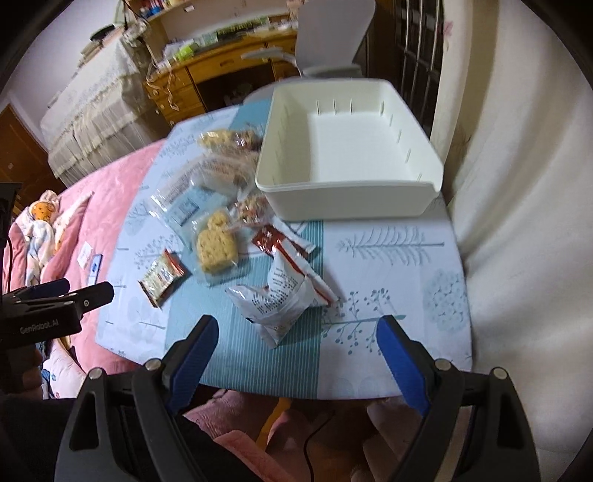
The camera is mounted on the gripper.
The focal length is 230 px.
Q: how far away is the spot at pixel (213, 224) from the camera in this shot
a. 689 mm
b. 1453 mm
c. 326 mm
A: c
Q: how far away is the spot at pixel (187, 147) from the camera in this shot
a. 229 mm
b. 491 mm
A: b
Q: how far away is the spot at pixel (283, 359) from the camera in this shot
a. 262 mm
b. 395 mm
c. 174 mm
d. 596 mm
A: a
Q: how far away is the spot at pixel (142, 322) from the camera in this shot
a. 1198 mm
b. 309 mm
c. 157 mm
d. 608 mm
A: b
